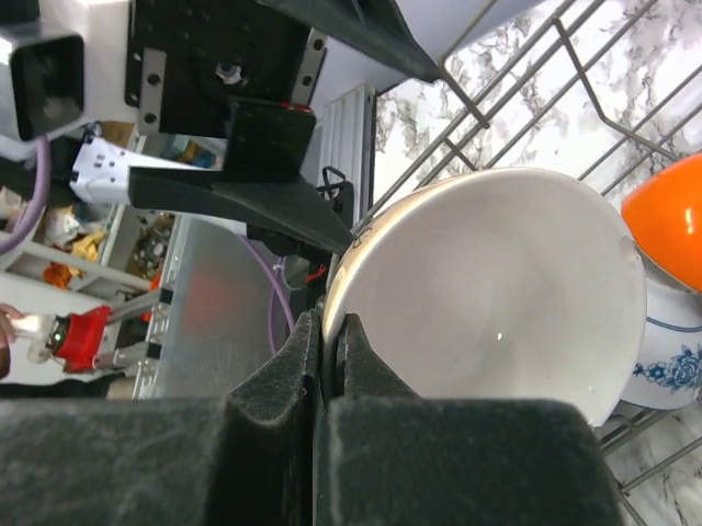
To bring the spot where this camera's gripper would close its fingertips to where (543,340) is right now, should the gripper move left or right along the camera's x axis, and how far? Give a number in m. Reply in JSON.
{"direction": "right", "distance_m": 0.082}

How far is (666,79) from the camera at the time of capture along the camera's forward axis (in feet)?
1.272

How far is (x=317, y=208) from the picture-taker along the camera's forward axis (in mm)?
243

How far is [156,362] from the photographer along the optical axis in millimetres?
845

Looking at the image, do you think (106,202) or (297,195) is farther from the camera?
(106,202)

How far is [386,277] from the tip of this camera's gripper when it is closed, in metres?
0.024

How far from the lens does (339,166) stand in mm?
675

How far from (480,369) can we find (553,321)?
0.117 ft

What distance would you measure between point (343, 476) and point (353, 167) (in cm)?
64.1

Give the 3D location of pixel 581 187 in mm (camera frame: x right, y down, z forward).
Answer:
(69, -24, 129)

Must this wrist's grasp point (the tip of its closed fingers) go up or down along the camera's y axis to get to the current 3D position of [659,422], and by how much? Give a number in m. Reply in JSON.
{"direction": "down", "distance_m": 0.094}

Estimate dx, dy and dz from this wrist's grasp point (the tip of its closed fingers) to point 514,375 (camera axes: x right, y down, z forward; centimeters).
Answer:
(7.2, 2.6, 2.8)

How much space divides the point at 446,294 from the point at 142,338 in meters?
0.915

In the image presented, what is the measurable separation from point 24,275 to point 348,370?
8.177 feet

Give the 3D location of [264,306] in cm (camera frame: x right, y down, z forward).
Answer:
(-13.9, 6.2, 66.9)

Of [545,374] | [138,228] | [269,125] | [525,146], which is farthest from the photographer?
[138,228]

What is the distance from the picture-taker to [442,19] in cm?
58.9

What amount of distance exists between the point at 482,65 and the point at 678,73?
22.4 cm

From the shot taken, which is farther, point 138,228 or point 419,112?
point 138,228

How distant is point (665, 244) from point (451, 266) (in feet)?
0.498

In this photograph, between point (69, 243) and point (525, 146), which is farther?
point (69, 243)

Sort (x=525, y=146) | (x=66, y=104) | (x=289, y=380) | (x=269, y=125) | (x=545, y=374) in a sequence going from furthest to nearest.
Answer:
(x=525, y=146)
(x=269, y=125)
(x=66, y=104)
(x=545, y=374)
(x=289, y=380)

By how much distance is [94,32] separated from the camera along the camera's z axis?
0.183m

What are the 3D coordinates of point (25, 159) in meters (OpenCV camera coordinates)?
(-0.322, -0.105, 0.416)

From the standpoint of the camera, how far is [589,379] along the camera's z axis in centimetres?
15.9

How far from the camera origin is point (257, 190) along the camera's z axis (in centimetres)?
23.7

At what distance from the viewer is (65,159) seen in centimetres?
45.6
